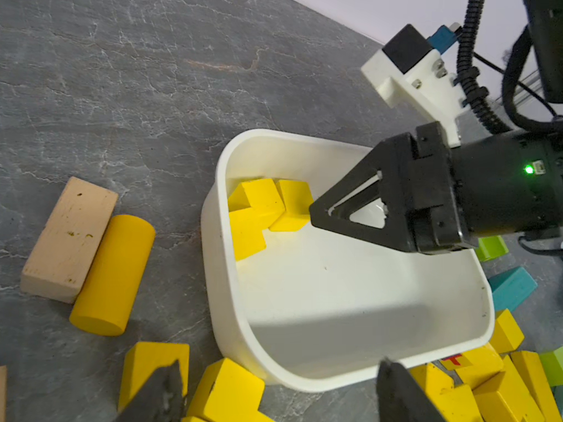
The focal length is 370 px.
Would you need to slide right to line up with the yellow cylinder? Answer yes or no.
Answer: No.
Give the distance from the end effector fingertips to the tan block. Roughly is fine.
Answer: 16cm.
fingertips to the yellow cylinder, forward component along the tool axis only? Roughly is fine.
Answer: 10cm.
